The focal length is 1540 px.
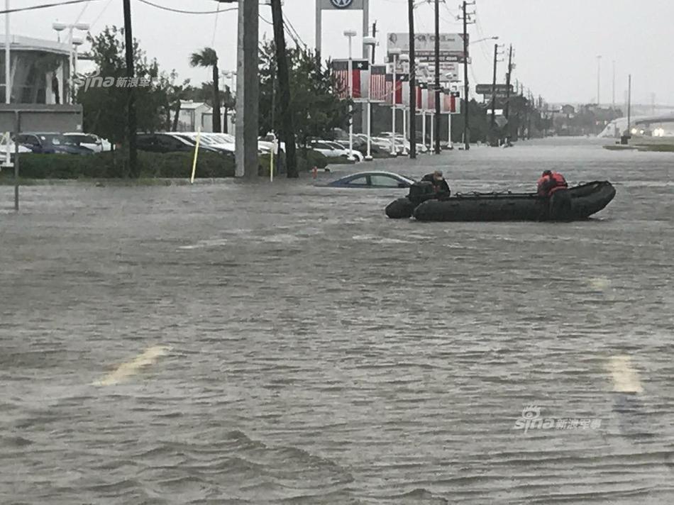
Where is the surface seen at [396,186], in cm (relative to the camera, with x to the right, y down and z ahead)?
(183, -200, 4719)

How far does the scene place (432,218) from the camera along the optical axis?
3073 centimetres

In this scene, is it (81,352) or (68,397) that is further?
(81,352)

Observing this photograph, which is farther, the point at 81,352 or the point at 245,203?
the point at 245,203

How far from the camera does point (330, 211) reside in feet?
117

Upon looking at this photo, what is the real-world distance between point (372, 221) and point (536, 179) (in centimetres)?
2548

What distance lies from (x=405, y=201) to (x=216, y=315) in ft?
56.9

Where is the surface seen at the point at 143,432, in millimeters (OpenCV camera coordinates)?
(-1133, 1054, 9055)

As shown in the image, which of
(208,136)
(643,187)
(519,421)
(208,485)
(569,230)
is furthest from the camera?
(208,136)

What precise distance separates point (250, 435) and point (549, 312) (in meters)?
6.96

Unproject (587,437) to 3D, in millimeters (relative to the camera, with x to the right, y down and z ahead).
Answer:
(1438, 1063, 8883)

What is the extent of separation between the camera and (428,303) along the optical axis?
16.3m

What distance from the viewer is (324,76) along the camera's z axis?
7475 centimetres

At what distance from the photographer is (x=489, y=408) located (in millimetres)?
9922

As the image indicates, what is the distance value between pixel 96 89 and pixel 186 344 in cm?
4517

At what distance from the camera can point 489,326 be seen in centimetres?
1428

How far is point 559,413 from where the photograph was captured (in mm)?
9672

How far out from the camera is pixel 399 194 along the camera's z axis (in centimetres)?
4359

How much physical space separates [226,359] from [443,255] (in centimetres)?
1077

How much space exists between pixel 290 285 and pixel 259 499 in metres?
10.8

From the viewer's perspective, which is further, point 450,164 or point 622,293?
point 450,164

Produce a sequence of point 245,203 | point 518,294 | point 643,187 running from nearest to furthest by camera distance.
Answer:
point 518,294, point 245,203, point 643,187

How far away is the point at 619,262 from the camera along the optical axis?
71.2ft
